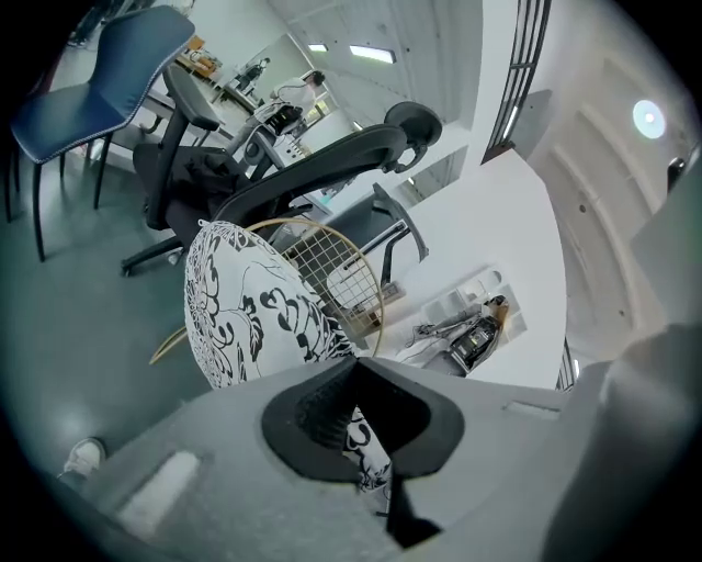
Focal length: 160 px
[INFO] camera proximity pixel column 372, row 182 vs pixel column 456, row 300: Pixel column 372, row 182.
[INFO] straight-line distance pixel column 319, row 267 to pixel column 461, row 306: 1.7 meters.
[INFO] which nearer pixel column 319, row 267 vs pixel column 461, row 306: Pixel column 319, row 267.
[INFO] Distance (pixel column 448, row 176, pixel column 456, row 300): 2.1 meters.
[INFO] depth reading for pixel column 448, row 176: 2.4 meters.
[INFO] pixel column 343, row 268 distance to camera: 1.2 meters.
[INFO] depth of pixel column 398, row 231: 1.1 meters.
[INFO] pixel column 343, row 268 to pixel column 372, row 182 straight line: 1.0 meters.
